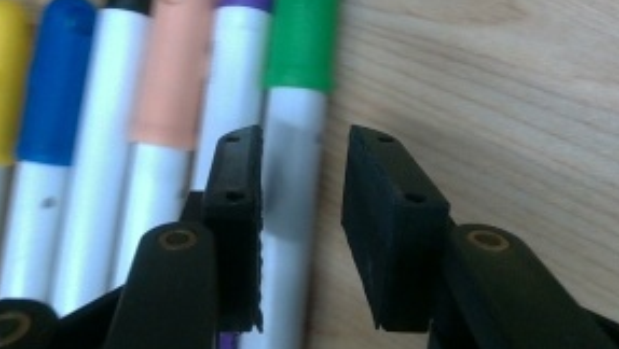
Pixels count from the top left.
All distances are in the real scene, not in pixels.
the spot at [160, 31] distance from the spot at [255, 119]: 1.3 inches.
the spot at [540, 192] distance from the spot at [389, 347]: 2.1 inches.
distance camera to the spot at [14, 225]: 4.6 inches.
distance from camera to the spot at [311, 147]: 4.5 inches.
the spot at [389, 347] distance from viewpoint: 4.9 inches.
